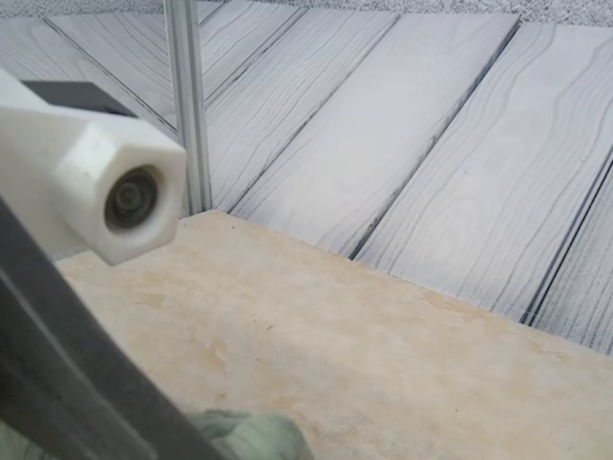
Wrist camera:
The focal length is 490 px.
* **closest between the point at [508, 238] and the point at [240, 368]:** The point at [240, 368].
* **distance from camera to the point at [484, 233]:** 20.4 inches.
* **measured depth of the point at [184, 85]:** 27.4 inches.
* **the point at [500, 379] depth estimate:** 15.6 inches.
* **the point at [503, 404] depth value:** 14.6 inches.
